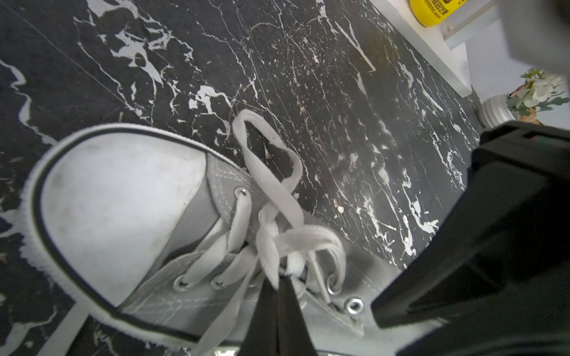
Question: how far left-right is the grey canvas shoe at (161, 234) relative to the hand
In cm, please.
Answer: left: 5.0

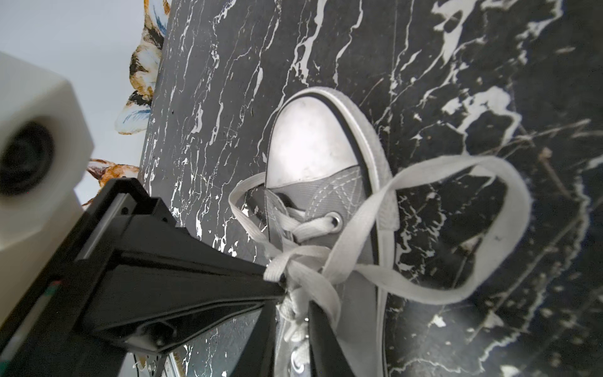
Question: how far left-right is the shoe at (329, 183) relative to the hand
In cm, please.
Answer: right: 1.3

